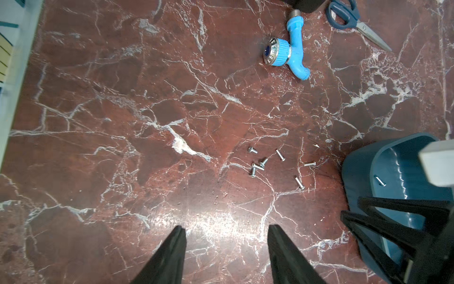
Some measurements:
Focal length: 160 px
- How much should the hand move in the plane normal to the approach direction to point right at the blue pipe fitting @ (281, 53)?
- right: 0.087 m / up: 0.091 m
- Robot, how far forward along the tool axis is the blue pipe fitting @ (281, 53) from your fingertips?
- 0.223 m
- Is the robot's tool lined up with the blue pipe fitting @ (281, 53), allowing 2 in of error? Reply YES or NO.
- NO
